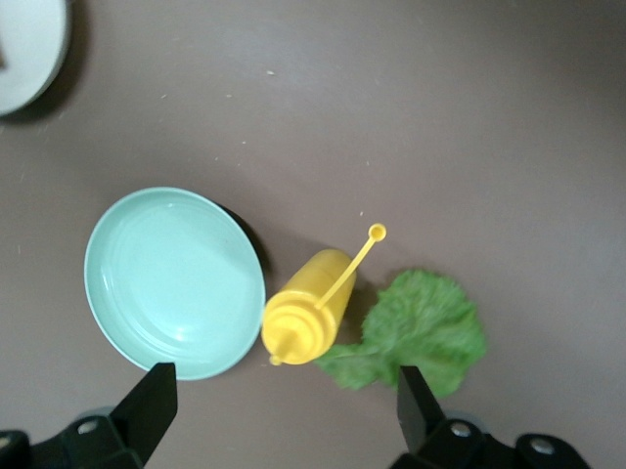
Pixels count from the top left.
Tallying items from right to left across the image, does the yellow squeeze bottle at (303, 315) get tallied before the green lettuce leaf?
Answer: no
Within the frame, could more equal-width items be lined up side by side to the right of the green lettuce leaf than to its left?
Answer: no
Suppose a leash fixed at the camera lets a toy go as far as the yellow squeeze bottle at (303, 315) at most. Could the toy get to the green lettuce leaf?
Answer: no
